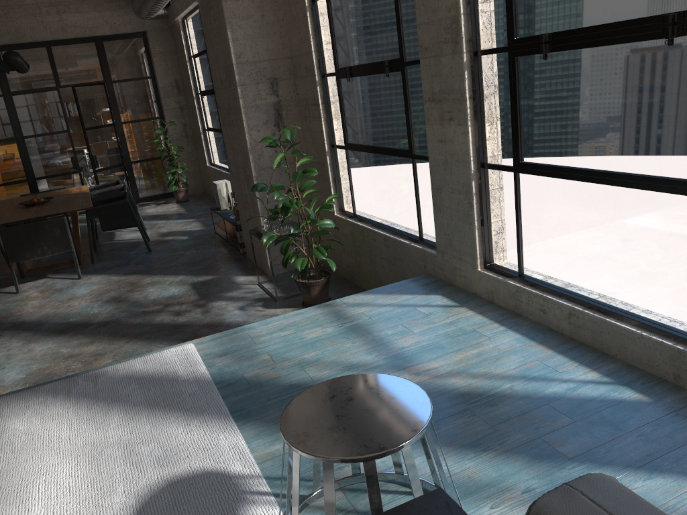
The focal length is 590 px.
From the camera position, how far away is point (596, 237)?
111 inches

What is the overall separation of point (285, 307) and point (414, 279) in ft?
4.92

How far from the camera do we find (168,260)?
23.8 ft

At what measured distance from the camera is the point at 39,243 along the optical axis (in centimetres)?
678

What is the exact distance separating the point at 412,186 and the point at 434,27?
117 cm

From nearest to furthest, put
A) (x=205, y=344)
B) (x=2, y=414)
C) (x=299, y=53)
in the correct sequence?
(x=2, y=414) → (x=205, y=344) → (x=299, y=53)

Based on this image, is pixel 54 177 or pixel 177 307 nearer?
pixel 177 307

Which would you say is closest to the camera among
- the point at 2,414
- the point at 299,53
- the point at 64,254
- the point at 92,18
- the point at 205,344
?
the point at 2,414

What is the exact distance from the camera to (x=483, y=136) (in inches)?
135

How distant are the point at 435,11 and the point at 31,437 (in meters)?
3.08

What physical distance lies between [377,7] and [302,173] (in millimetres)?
1357

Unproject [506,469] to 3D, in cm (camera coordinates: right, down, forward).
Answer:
(58, 76, 213)

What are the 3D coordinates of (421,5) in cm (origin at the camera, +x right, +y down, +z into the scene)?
(47, -150, 355)

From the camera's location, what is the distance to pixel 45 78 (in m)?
10.6

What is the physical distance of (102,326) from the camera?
5.36 meters

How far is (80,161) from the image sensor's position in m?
14.1

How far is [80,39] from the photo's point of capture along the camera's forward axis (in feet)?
35.1

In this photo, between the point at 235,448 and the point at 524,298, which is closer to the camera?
the point at 235,448

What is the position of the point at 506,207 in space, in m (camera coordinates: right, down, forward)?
(0.93, -0.28, 3.37)

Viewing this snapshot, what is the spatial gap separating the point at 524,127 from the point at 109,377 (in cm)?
260

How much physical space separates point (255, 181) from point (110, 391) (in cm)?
314

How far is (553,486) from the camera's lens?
2019 mm

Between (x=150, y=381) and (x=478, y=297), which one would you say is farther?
(x=478, y=297)
